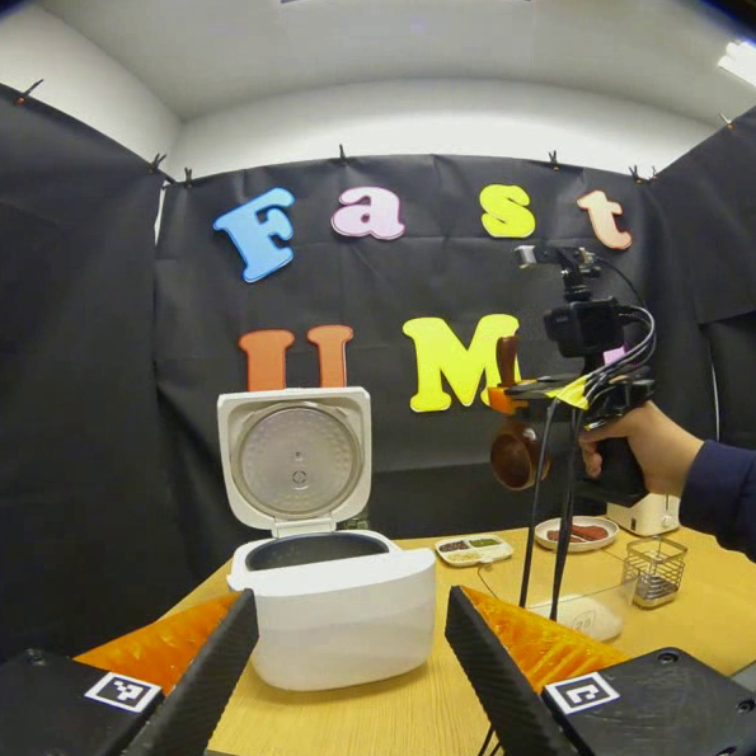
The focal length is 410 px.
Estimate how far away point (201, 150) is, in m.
1.326
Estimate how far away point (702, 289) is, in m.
0.879
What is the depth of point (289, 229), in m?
1.048
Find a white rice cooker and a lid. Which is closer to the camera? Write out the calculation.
White rice cooker: pixel (344, 591), depth ≈ 33.1 cm
Lid: pixel (294, 432), depth ≈ 56.9 cm
Compare the depths: 33.1 < 56.9
Answer: white rice cooker
